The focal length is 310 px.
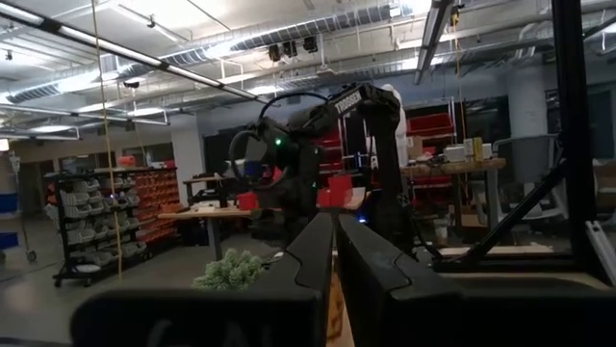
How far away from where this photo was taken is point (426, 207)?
3423 mm

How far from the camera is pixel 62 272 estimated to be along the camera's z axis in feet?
11.795

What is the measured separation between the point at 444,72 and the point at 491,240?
485.0cm

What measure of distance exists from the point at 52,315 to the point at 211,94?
11.931ft

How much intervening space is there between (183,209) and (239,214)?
1001 millimetres

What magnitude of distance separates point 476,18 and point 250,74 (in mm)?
3196

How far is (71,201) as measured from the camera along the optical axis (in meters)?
3.632

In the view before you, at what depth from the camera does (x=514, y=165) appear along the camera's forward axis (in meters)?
2.548

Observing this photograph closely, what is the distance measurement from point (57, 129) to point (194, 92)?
2295 mm

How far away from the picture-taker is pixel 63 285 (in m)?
3.565

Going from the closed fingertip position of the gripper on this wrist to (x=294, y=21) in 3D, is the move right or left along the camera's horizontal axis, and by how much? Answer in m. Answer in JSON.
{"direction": "left", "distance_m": 0.198}

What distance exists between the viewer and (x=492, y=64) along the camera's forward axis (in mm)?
4715

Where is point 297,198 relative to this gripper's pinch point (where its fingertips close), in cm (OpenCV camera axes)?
(-2.9, 1.4, 36.9)

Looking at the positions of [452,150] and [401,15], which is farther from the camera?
[401,15]

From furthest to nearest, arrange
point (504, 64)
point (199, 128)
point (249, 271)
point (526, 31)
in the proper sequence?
point (199, 128)
point (504, 64)
point (526, 31)
point (249, 271)

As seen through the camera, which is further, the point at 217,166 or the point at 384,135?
the point at 217,166

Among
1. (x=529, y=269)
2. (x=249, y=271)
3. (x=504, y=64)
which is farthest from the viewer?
(x=504, y=64)

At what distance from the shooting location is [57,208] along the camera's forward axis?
3.539 metres

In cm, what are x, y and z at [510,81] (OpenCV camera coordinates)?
(303.5, -143.9, 467.6)

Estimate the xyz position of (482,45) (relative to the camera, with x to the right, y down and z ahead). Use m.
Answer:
(2.368, -1.794, 4.240)

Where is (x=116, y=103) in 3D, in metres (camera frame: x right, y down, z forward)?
(-3.191, -1.202, 5.099)

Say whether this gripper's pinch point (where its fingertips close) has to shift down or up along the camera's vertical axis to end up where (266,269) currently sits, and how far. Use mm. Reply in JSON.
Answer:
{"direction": "down", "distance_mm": 146}

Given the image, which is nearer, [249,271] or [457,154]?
[249,271]

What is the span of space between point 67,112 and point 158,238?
2.601m

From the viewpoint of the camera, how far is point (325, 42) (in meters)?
4.421

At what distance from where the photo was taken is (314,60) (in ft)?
14.810

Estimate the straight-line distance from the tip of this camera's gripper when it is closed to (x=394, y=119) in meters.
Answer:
0.639
